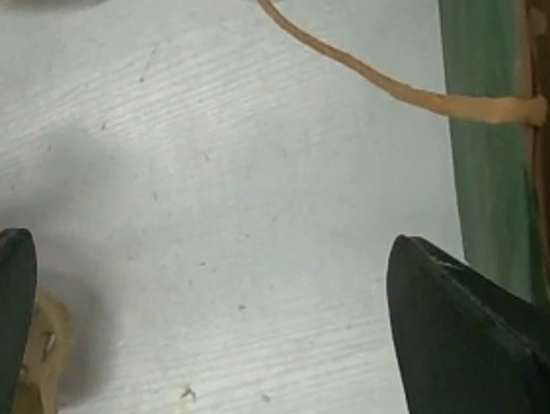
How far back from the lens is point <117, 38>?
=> About 43.9 centimeters.
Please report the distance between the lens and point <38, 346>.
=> About 42.0 centimeters.
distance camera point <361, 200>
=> About 42.8 centimeters.
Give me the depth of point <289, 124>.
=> About 42.9 centimeters.
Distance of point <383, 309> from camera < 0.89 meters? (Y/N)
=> Y.
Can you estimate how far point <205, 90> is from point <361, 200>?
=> About 10.7 centimeters.
